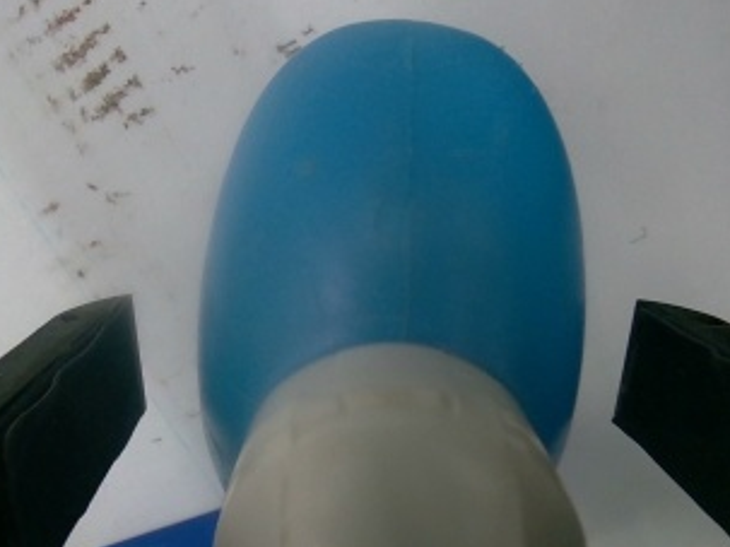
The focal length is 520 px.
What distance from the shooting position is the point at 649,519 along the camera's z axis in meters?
0.28

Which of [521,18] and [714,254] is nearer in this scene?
[521,18]

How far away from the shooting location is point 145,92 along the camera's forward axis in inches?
8.11

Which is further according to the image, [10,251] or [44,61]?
[10,251]

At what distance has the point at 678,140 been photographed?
0.709 feet

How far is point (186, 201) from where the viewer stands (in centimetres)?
22.1

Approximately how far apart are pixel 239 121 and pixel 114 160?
0.06m

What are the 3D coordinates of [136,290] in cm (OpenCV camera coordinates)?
(-10.6, 0.8, 23.4)

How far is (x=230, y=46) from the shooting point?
201 mm

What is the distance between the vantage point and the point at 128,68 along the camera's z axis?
203 millimetres

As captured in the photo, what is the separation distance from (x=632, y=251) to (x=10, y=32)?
10.68 inches

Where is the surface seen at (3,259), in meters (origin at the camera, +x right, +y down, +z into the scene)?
(-0.168, -0.007, 0.228)

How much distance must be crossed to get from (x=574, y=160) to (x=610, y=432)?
0.438 ft

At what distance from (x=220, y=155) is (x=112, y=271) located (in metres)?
0.07

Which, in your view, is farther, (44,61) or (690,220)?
(690,220)

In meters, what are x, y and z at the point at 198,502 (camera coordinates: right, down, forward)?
(-0.090, 0.124, 0.273)

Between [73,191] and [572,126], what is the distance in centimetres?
21.0

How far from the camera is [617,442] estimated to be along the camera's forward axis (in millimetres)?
261

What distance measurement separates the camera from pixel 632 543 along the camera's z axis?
0.28m

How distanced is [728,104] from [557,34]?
0.238 feet

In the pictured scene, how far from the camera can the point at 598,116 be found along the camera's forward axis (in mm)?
213
